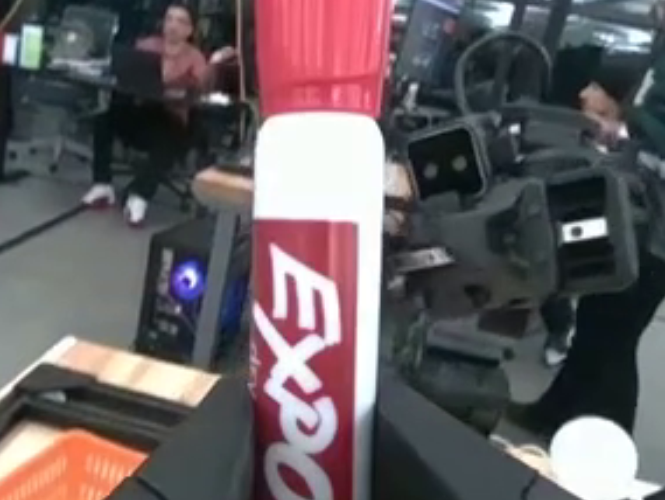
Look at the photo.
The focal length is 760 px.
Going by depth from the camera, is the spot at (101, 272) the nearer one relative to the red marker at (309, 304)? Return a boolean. False
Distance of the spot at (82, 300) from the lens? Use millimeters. 3193 millimeters, roughly.
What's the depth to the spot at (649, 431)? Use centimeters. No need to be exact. It's roughly 296 centimeters from the lens.
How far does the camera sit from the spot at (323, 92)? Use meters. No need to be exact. The depth is 0.09 meters.
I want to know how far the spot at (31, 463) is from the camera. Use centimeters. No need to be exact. Maybe 52 centimeters.
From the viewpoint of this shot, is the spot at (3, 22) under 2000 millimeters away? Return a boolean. False
